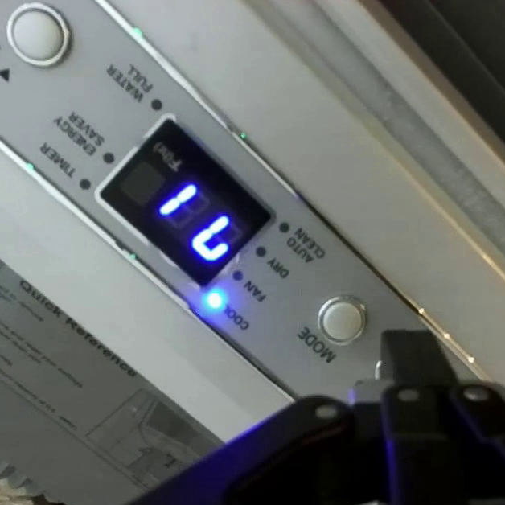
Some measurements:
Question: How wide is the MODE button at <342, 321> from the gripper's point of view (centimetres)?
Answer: 1.5 centimetres

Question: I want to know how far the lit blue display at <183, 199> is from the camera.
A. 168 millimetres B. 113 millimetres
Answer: A

